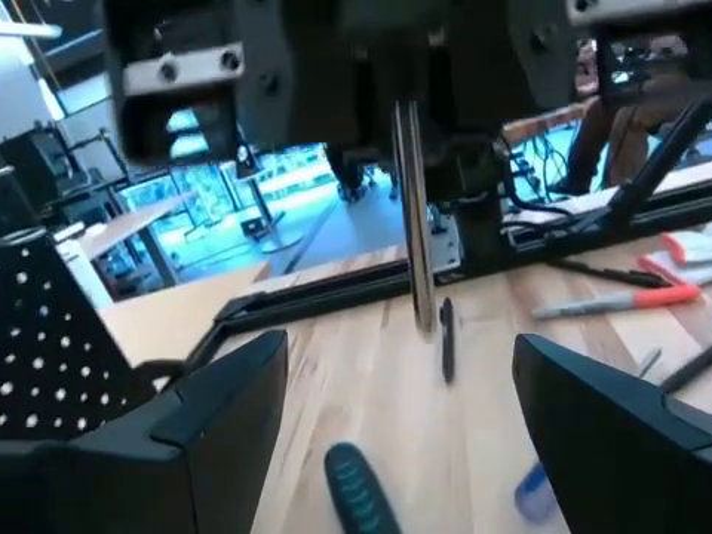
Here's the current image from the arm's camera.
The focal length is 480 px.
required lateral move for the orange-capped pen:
right
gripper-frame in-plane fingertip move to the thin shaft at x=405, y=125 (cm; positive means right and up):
[+0.2, +4.8]
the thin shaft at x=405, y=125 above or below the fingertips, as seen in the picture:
above
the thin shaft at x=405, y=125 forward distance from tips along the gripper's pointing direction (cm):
3.9
